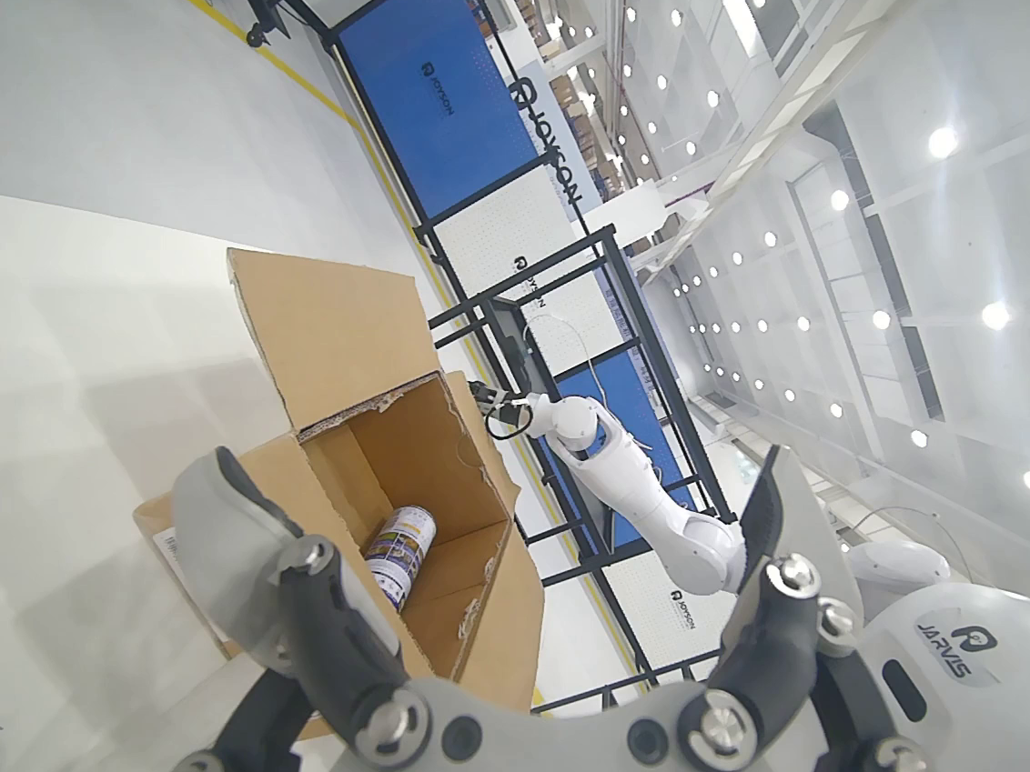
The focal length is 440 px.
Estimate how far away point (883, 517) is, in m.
5.192
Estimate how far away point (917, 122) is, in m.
3.568
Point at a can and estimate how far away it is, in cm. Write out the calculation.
Position in the image: (402, 543)
Edge pixels: (373, 542), (420, 563)
Size in the image = √((420 − 373)² + (563 − 542)²) = 51 px
Physical size ≈ 6.0 cm
Depth = focal length × physical size / size in the image = 440 × 6.0 / 51 = 51.8 cm
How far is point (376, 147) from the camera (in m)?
2.981
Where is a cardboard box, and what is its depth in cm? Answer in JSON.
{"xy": [386, 433], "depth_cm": 59.8}
